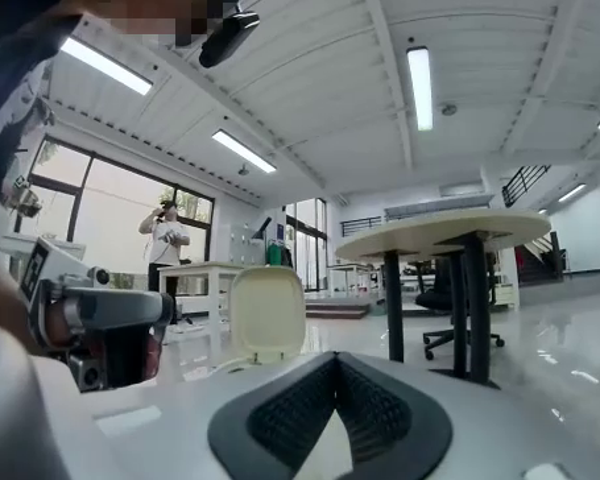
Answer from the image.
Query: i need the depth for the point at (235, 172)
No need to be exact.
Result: 4.2 m
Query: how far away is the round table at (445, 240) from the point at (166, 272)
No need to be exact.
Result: 2.1 m
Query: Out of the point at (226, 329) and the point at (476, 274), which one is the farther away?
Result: the point at (226, 329)
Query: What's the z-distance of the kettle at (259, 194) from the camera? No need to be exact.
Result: This photo doesn't show any kettle.
